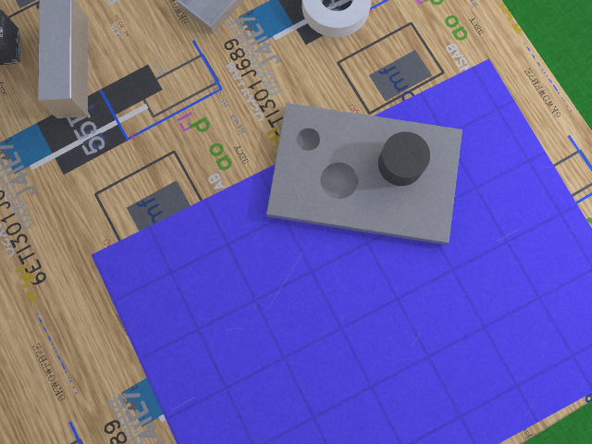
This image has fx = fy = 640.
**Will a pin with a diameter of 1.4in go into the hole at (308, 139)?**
No

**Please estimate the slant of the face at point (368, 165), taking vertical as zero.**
~90°

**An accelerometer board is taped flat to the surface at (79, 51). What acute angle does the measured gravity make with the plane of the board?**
~0°

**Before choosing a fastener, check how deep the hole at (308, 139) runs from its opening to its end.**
~0.4in

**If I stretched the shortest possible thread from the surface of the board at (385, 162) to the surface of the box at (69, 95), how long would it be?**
~7.1in

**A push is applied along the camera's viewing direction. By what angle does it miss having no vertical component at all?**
~79°

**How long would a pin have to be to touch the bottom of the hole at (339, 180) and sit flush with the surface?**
~0.3in

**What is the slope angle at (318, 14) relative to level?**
~0°

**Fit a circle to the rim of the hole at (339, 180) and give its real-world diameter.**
~1.3in

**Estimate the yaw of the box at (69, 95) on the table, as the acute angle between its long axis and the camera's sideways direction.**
~86°

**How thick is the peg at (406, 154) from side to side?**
~1.6in

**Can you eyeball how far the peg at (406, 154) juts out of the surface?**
~1.1in

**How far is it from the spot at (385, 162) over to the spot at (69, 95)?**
~10.9in

